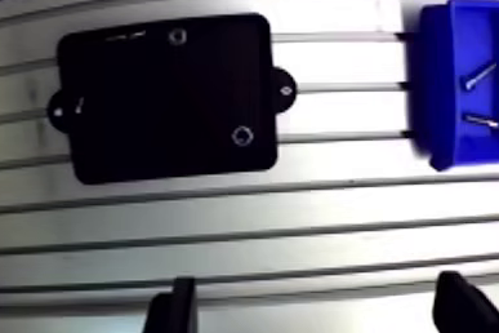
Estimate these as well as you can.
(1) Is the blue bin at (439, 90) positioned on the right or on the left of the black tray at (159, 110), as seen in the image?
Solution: right
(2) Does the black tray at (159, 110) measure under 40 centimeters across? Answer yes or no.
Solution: yes
